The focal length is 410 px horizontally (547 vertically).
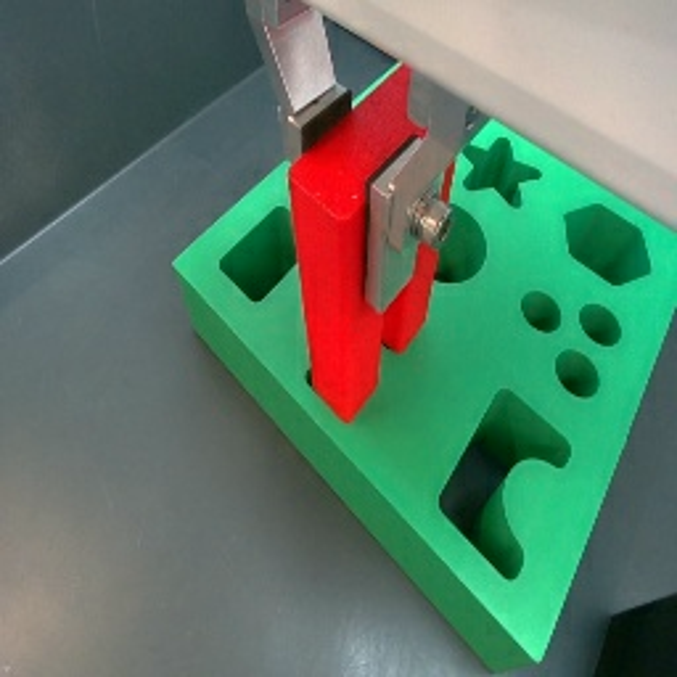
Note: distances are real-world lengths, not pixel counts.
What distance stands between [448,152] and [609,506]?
20.5cm

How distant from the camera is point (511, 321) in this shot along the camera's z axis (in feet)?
0.734

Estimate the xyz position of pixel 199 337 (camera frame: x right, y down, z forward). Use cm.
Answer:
(-8.8, -0.1, 27.6)

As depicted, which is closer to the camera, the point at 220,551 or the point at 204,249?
the point at 220,551

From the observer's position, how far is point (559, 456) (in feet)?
0.658

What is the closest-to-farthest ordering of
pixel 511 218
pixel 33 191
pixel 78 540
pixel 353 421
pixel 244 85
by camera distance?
pixel 353 421 < pixel 78 540 < pixel 511 218 < pixel 33 191 < pixel 244 85

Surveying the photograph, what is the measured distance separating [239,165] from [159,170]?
0.067 metres

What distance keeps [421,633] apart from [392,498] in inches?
2.44

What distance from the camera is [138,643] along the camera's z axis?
0.198 metres

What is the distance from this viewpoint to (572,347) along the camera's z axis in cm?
21.7

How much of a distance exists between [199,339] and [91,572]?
0.382ft

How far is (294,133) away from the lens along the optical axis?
127 mm

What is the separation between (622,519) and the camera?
0.226 m

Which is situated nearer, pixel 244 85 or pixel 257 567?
pixel 257 567

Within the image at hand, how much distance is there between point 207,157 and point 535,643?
1.123ft

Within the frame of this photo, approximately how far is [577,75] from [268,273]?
23.6 centimetres

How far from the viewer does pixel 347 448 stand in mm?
191

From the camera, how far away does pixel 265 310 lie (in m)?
0.224

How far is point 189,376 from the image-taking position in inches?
10.33

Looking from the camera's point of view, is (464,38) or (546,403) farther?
(546,403)

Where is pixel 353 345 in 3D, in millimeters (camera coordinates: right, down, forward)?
(9, 2, 162)

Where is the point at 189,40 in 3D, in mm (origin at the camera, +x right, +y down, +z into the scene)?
(-121, -191, 349)

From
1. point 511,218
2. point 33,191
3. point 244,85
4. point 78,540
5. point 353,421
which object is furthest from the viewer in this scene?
point 244,85
